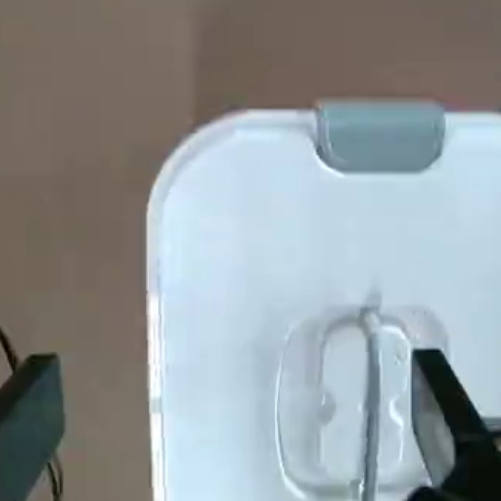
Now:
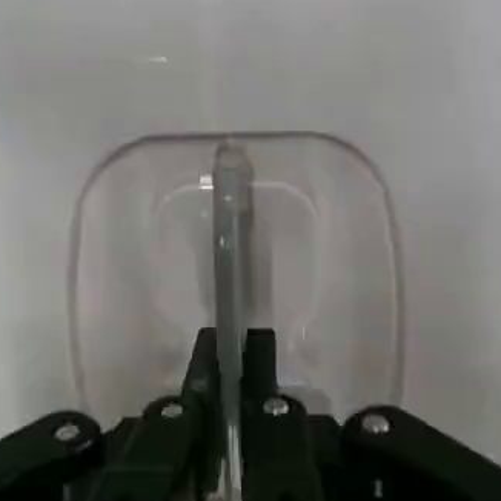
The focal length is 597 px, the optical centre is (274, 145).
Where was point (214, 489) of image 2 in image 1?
on the gripper
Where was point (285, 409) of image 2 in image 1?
on the gripper
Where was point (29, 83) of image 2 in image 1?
out of view
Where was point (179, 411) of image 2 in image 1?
on the gripper
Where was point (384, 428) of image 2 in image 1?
on the gripper
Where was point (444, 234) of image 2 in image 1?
out of view
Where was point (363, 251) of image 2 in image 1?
out of view
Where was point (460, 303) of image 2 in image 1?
out of view
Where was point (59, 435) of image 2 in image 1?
on the gripper
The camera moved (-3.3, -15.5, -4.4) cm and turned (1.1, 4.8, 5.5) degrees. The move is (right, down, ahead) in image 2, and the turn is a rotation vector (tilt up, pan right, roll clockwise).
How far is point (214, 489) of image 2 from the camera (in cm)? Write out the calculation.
Same point in image 1: it moves with the camera, so can't triangulate
Estimated depth: about 11.9 cm
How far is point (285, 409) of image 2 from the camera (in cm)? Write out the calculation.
Same point in image 1: it moves with the camera, so can't triangulate
Estimated depth: about 10.7 cm
